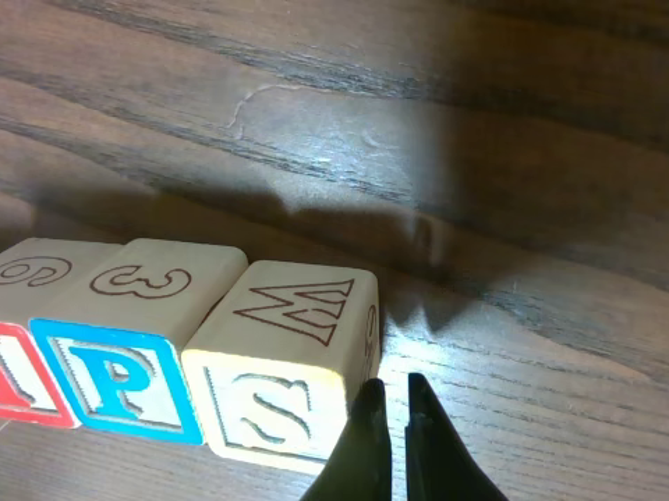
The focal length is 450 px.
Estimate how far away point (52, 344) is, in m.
0.086
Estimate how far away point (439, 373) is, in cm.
11.0
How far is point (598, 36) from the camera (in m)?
0.070
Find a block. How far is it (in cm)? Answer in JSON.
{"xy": [283, 348], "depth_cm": 8.0}
